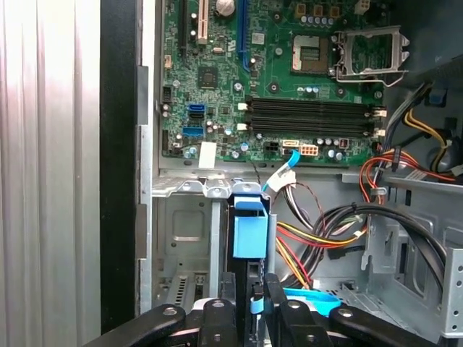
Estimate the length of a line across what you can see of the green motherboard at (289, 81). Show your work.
Real size ≈ 24.1 cm
Endpoints: (163, 79), (380, 83)
Apparent size = √((380 − 163)² + (83 − 79)²) = 217 px
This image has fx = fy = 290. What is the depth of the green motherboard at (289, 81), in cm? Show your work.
Depth = focal length × real size ÷ apparent size = 290 × 24.1 ÷ 217 = 32.2 cm
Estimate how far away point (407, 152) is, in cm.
34.2
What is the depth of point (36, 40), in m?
0.311
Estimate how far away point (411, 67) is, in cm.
29.0
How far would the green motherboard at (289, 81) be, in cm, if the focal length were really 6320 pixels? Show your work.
Depth = focal length × real size ÷ apparent size = 6320 × 24.1 ÷ 217 = 701.9 cm
